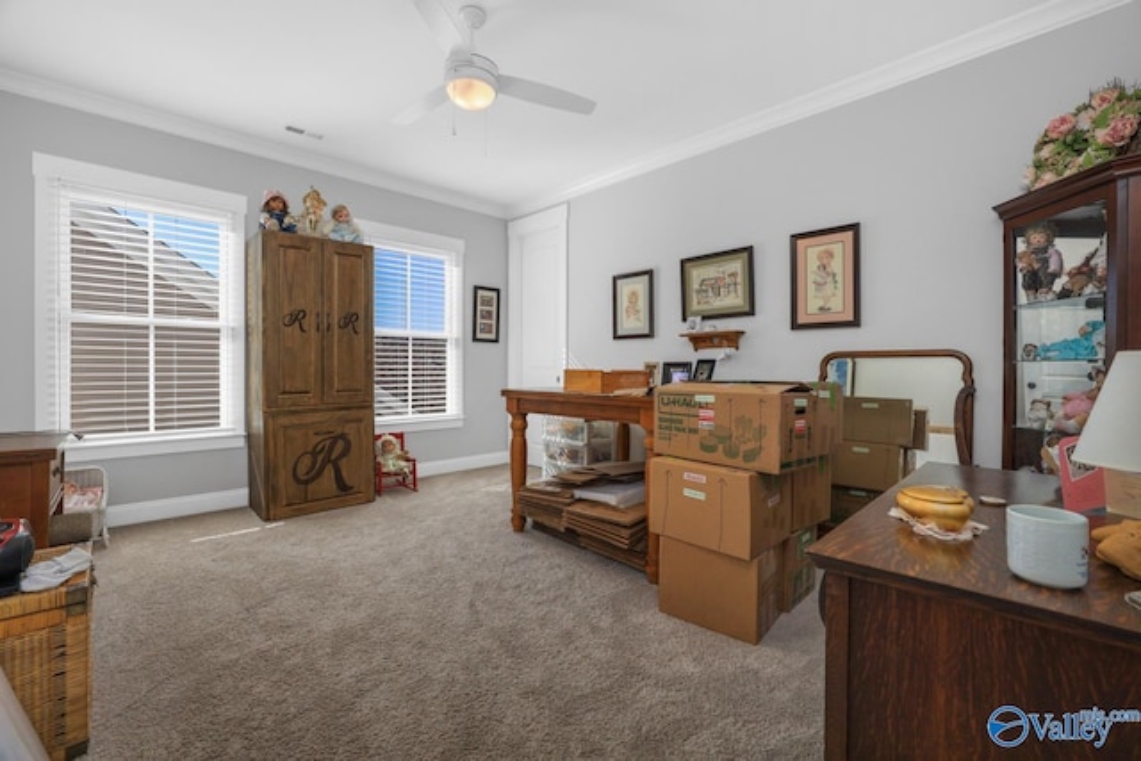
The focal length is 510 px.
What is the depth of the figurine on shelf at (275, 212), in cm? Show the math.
Endpoints: (278, 191), (278, 230)
True span ~ 28.3 cm
Span in the image = 230 - 191 = 39 px
Depth = focal length * true span / span in the image = 510 * 28.3 / 39 = 370.1 cm
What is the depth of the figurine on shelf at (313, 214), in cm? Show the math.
Endpoints: (315, 187), (312, 235)
True span ~ 36.2 cm
Span in the image = sqrt((315 - 312)**2 + (235 - 187)**2) = 48 px
Depth = focal length * true span / span in the image = 510 * 36.2 / 48 = 384.6 cm
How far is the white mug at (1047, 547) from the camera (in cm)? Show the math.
Endpoints: (1047, 506), (1047, 587)
True span ~ 12.4 cm
Span in the image = 587 - 506 = 81 px
Depth = focal length * true span / span in the image = 510 * 12.4 / 81 = 78.1 cm
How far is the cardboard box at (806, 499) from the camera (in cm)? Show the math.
Endpoints: (808, 463), (812, 526)
True span ~ 28.1 cm
Span in the image = sqrt((812 - 808)**2 + (526 - 463)**2) = 63 px
Depth = focal length * true span / span in the image = 510 * 28.1 / 63 = 227.5 cm
